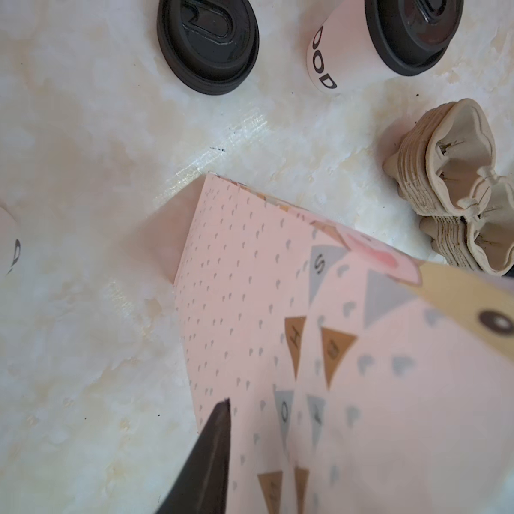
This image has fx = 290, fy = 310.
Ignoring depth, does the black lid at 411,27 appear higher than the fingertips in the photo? Yes.
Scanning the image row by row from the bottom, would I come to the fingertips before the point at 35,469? No.
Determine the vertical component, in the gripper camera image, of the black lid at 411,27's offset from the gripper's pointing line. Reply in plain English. The black lid at 411,27 is 13.0 cm up.
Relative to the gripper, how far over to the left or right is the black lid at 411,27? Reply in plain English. I'd say 10.9 cm to the right.
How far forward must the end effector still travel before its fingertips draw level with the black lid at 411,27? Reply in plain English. Still 19.3 cm.
